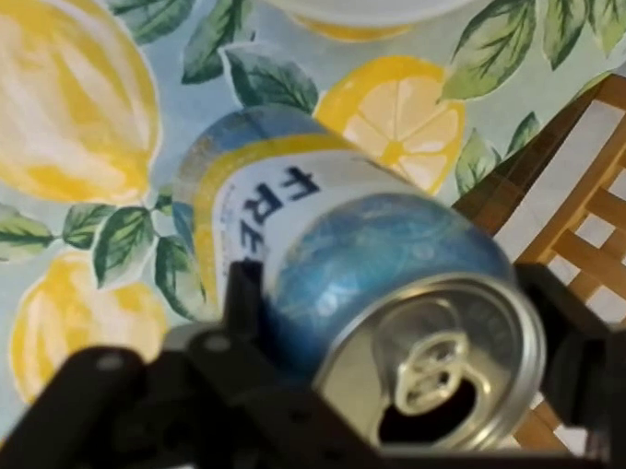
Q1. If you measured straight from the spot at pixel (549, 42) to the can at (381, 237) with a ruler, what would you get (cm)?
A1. 19.4 cm

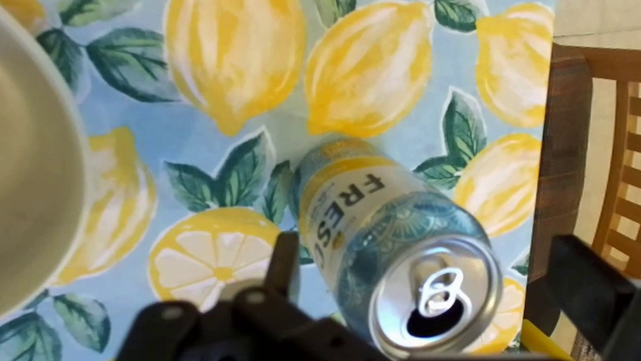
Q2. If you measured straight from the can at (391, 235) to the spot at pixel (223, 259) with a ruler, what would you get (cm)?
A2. 13.7 cm

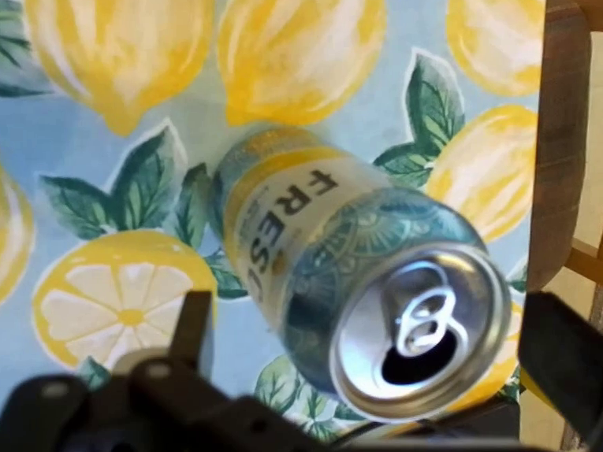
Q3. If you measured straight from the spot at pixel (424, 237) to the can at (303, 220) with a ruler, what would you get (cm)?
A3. 3.6 cm

